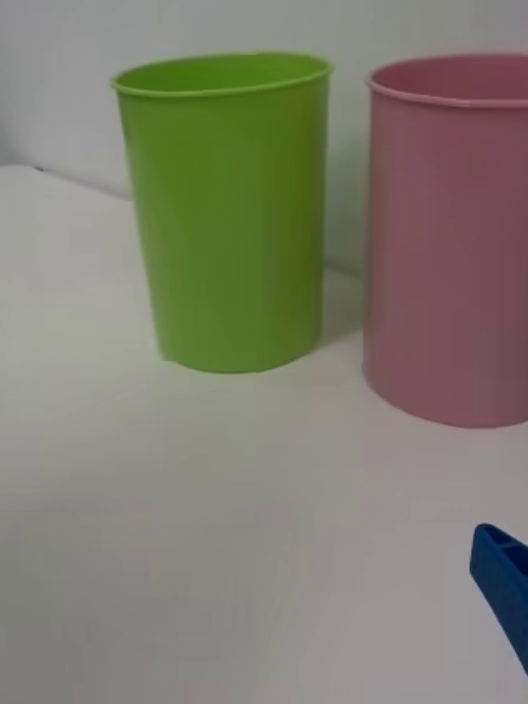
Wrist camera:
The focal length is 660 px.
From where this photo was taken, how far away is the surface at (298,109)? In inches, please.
17.3 inches.
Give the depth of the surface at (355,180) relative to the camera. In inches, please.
24.8 inches.
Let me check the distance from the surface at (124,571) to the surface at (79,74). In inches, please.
27.7 inches.
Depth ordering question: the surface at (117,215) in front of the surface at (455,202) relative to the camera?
No.
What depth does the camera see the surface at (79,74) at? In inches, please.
33.3 inches.
